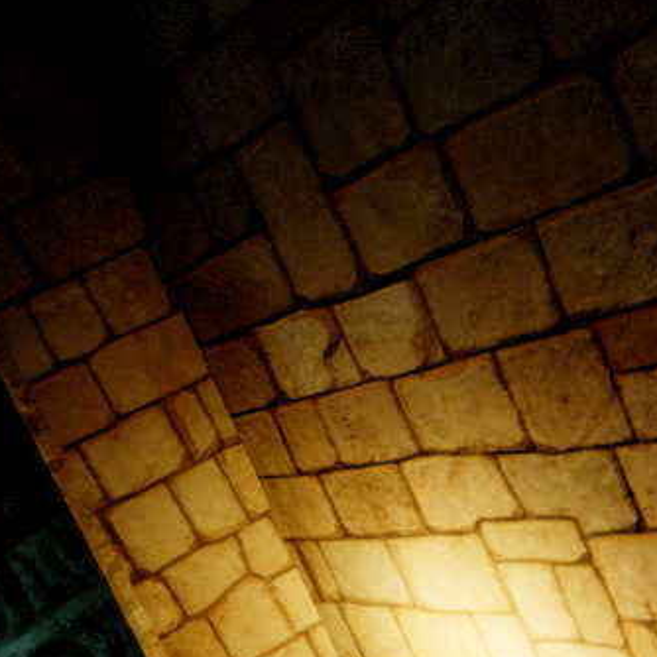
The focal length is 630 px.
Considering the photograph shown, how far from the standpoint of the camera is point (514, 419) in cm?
203

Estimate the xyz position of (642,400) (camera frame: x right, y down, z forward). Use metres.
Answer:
(0.89, 0.20, 1.75)

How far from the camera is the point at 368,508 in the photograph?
102 inches

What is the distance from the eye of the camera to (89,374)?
283 cm

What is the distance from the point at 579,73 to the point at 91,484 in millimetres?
2547

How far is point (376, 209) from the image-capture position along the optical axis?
203 centimetres

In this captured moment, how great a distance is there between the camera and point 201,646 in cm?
307

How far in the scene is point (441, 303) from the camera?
6.65ft

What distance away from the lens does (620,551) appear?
77.8 inches

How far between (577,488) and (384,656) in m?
1.45

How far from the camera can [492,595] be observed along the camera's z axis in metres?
2.37

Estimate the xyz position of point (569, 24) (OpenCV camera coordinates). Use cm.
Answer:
(59, -75, 151)

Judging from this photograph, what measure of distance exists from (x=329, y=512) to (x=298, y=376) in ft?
2.14

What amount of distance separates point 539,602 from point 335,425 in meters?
0.98

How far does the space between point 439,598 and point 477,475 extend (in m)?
0.68

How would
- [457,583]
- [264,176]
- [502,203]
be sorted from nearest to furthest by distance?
[502,203] → [264,176] → [457,583]

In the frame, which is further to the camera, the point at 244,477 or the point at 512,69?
the point at 244,477

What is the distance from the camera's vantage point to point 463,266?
1932 millimetres

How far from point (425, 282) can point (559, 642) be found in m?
1.41

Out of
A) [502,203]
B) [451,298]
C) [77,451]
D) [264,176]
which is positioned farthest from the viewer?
[77,451]

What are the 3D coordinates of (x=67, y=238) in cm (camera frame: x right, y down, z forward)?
(-112, -39, 275)

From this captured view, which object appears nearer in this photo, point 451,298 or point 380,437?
point 451,298
